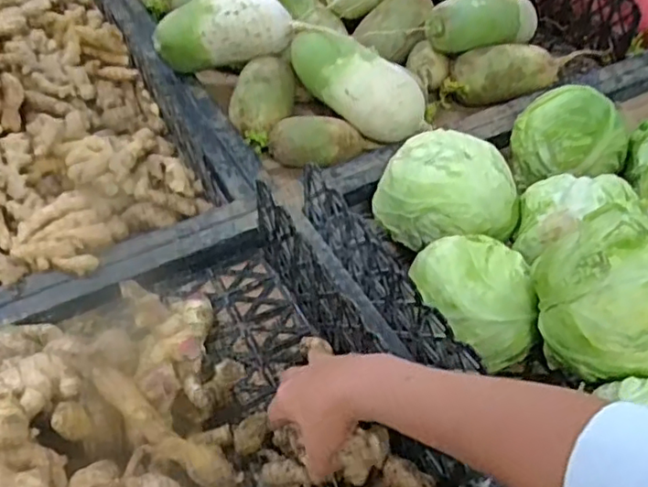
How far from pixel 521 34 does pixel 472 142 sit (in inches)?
17.18

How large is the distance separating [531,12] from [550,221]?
55.9cm

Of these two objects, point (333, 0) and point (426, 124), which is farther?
point (333, 0)

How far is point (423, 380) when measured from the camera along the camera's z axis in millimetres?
412

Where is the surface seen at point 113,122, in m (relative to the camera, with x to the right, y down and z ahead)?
(-0.290, -0.166, 0.847)

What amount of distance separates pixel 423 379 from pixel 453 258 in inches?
7.36

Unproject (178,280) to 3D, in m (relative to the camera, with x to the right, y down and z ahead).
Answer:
(-0.167, 0.042, 0.703)

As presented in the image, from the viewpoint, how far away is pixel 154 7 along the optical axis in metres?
1.097

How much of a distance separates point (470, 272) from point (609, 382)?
14.5 centimetres

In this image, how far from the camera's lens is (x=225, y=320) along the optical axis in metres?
0.666

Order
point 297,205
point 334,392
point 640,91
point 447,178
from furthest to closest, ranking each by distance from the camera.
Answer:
point 640,91 > point 297,205 > point 447,178 > point 334,392

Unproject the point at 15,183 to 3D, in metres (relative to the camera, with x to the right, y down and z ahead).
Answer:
(-0.373, -0.072, 0.744)

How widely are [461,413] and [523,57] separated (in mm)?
673

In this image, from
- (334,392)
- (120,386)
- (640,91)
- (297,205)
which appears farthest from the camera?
(640,91)

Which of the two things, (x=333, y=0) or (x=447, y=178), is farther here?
(x=333, y=0)

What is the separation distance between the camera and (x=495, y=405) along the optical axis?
0.380 m

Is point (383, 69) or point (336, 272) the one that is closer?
point (336, 272)

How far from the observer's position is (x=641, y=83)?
956 millimetres

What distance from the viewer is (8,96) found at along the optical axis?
799 millimetres

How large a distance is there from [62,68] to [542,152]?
656mm

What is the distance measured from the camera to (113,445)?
0.541 metres

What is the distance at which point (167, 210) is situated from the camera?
2.457 ft

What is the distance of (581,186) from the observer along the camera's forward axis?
2.107 ft
